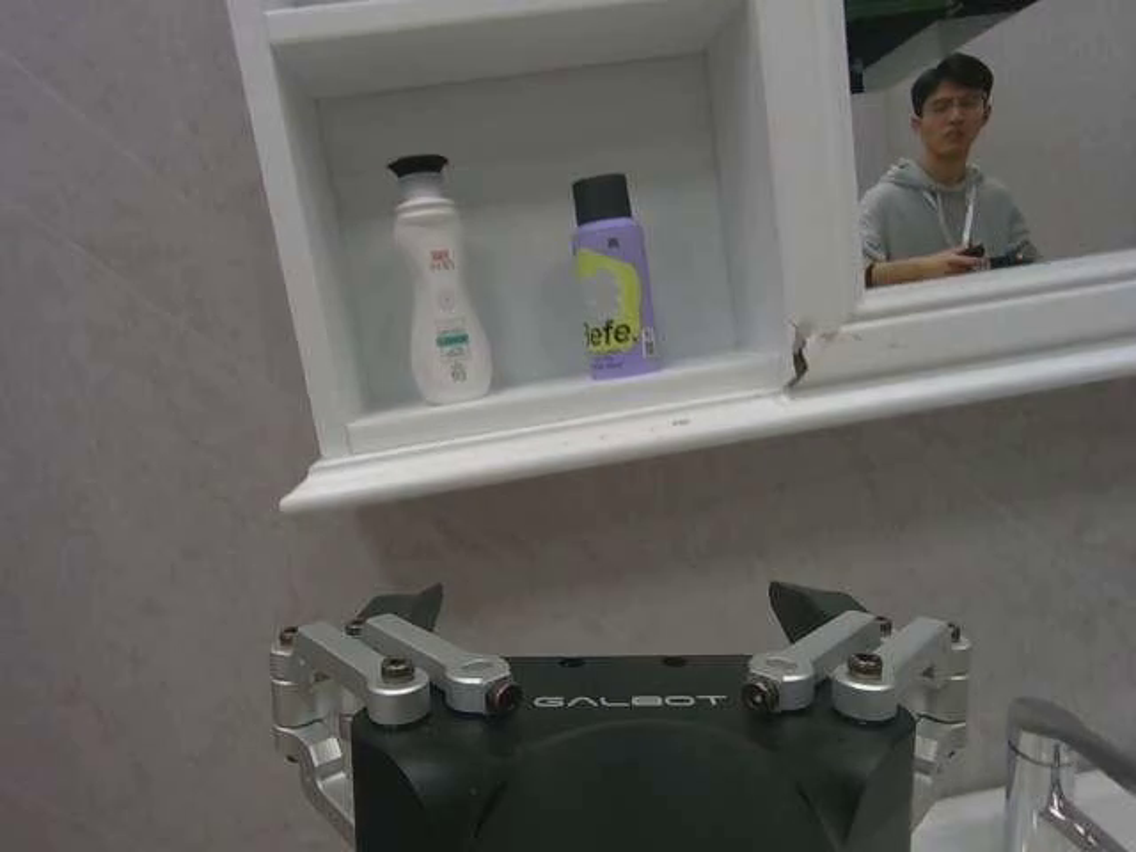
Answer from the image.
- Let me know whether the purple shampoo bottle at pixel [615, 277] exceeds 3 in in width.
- no
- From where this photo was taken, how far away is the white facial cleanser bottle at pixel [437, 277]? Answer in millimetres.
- roughly 415 mm
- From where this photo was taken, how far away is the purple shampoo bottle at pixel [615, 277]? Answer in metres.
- roughly 0.418 m
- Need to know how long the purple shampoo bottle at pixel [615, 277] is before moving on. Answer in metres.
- roughly 0.121 m
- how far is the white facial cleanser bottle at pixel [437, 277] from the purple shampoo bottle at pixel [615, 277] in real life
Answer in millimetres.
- roughly 106 mm
